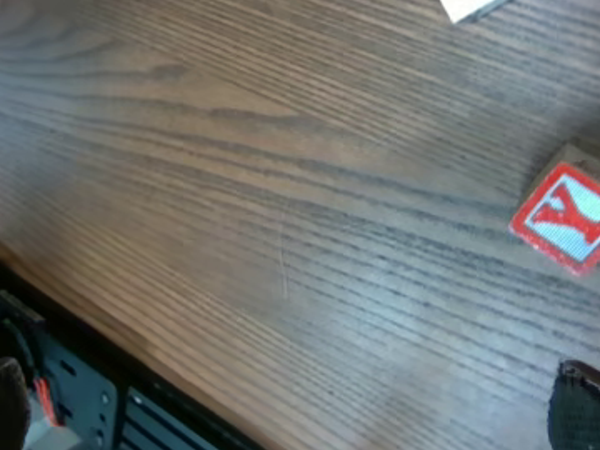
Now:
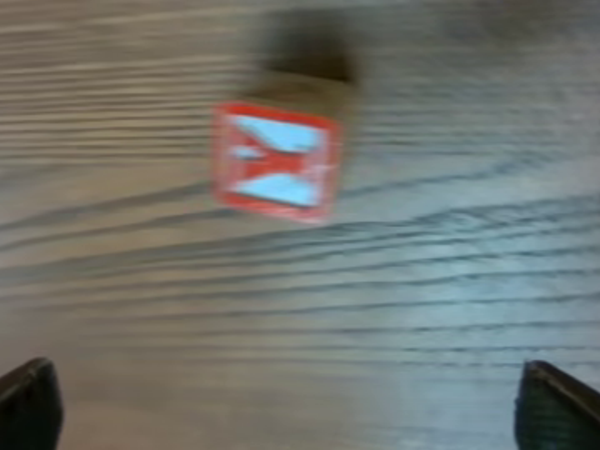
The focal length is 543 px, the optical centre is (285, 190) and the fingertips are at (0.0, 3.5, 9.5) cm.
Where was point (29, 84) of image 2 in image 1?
[369, 67]
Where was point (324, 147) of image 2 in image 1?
out of view
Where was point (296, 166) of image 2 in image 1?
[584, 229]
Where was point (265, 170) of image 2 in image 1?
[560, 222]
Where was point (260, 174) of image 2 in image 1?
[555, 222]
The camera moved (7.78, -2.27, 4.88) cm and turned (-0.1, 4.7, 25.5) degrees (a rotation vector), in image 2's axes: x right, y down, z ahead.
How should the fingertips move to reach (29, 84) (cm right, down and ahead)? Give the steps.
In image 1: (369, 67)
Lens distortion: small
With the camera's turn undone = (369, 67) rotated by (0.1, -4.7, -25.5) degrees = (265, 52)
Parallax in x = 265 - 29 = 236 px
Pixels from centre = 265 - 285 = -20 px
Depth = (focal length * move right - pixels from centre * move ahead) / parallax = (543 * 7.78 - (-20) * 4.88) / 236 = (4224.54 - (-97.6)) / 236 = 4322.14 / 236 = 18.3 cm
Right of the camera = (x - centre x) * depth / focal length = (29 - 285) * 18.3 / 543 = -8.6 cm
Down from the camera = (y - centre y) * depth / focal length = (84 - 190) * 18.3 / 543 = -3.6 cm
From the fingertips = (right, down, depth) - fingertips = (-8.6, -3.6, 18.3) - (0.0, 3.5, 9.5) = (-8.6, -7.1, 8.8) cm
Would the fingertips close on that exact spot? no
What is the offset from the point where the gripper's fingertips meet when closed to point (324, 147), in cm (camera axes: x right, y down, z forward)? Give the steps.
In image 1: out of view, so can't triangulate
Estimated depth ≈ 13.0 cm
Right of the camera = (x - centre x) * depth / focal length = (324 - 285) * 13.0 / 543 = 0.9 cm
Down from the camera = (y - centre y) * depth / focal length = (147 - 190) * 13.0 / 543 = -1.0 cm
From the fingertips = (right, down, depth) - fingertips = (0.9, -1.0, 13.0) - (0.0, 3.5, 9.5) = (0.9, -4.5, 3.5) cm
Would the fingertips close on that exact spot? no
